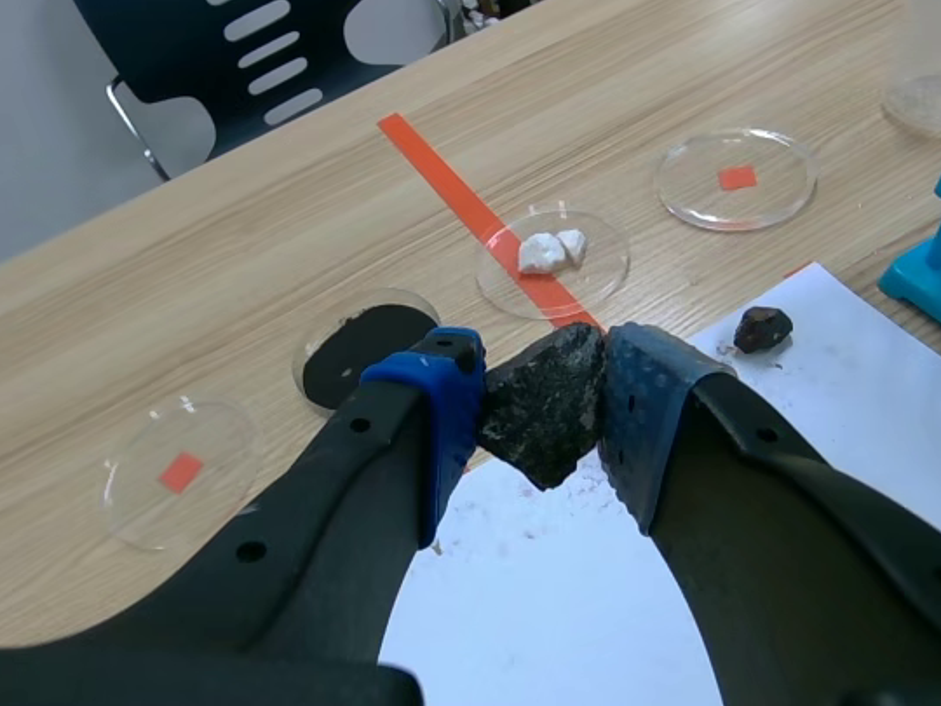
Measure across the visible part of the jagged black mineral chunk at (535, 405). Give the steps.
Real size: about 2.3 cm
Opposite edges: (483, 402), (602, 410)
Size in the image = sqrt((602 - 483)^2 + (410 - 402)^2) = 119 px
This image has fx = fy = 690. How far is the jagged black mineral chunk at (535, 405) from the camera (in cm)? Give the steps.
Distance from the camera = focal length * real size / size in the image = 690 * 2.3 / 119 = 13.3 cm
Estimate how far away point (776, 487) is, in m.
0.085
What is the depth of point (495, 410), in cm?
13.3
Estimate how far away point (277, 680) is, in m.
0.051
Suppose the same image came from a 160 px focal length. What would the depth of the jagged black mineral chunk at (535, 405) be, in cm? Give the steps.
Distance from the camera = focal length * real size / size in the image = 160 * 2.3 / 119 = 3.1 cm
